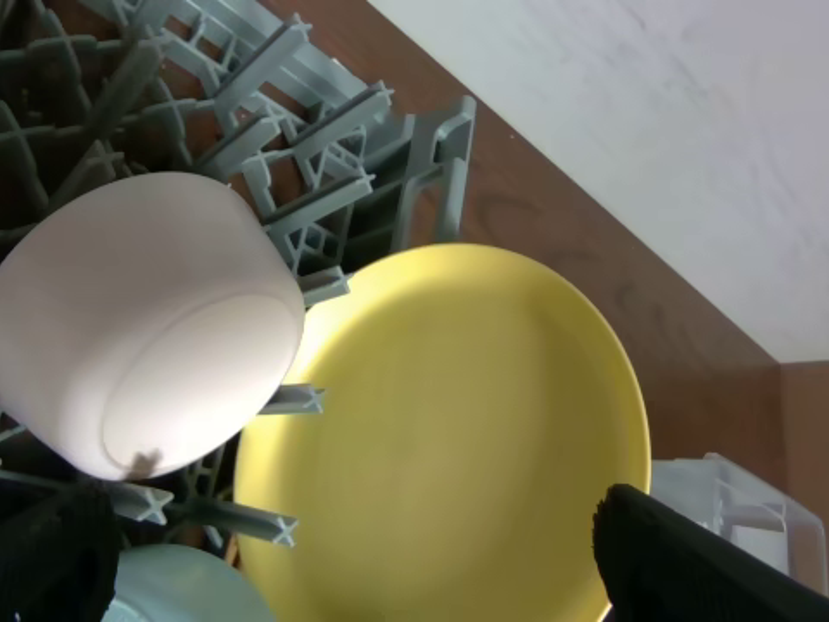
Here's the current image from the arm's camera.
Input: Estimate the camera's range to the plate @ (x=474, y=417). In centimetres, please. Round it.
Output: 25
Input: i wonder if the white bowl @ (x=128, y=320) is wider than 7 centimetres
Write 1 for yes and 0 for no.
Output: 1
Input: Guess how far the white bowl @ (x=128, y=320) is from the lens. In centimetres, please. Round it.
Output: 16
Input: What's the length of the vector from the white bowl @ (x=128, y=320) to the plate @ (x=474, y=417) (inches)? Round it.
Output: 6
